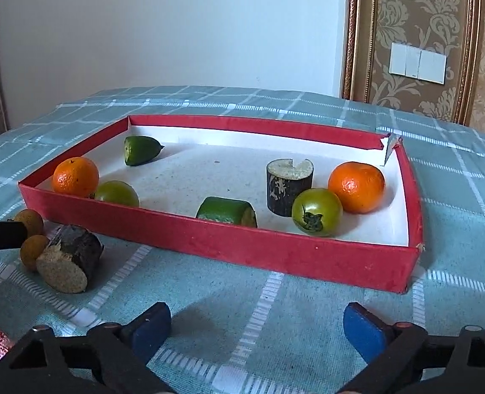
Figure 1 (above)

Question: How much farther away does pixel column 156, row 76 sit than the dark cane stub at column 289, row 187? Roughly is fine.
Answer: 68cm

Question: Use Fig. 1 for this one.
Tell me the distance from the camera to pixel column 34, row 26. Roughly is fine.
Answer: 81cm

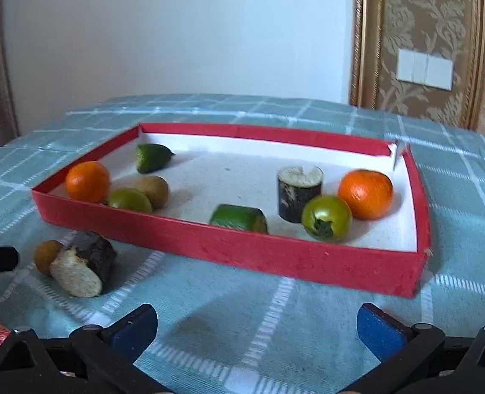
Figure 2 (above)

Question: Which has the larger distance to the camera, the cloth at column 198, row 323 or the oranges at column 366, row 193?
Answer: the oranges

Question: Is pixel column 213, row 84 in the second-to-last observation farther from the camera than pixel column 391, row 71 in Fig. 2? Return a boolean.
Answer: true

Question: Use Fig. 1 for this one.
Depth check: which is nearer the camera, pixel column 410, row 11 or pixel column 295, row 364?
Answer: pixel column 295, row 364

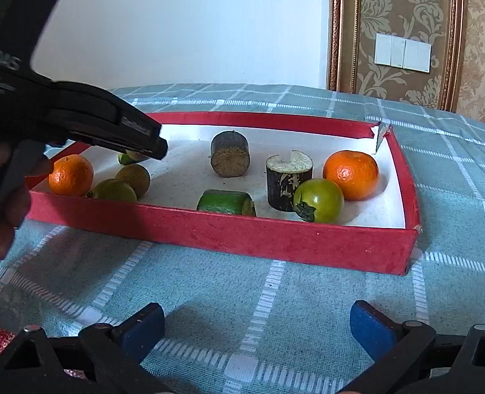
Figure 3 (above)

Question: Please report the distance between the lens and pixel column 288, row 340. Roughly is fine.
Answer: 14cm

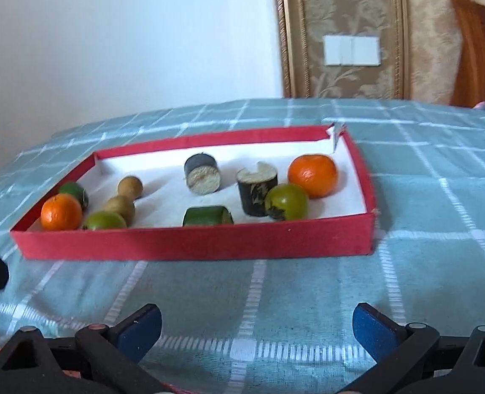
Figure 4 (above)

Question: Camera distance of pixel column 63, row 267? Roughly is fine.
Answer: 24cm

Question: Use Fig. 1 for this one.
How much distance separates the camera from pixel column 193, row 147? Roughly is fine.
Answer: 35cm

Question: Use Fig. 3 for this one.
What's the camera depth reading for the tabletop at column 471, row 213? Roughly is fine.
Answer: 23cm

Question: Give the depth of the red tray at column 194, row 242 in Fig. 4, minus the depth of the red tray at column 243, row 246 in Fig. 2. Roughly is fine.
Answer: 3cm

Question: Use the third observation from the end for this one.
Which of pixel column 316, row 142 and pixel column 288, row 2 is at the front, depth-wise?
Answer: pixel column 316, row 142

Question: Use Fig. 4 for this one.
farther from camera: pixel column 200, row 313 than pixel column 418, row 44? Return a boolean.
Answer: false

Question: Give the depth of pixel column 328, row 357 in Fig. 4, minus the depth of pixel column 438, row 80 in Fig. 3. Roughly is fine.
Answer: -61cm

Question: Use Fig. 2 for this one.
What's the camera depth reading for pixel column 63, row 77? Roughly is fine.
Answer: 93cm

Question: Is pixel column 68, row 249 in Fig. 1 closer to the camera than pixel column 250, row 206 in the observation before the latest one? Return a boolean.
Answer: true

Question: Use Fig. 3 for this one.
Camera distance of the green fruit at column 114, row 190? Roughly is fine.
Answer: 21cm

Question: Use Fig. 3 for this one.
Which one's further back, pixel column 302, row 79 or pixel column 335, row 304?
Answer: pixel column 302, row 79

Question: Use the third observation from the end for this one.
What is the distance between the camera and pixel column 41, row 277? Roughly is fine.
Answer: 19cm

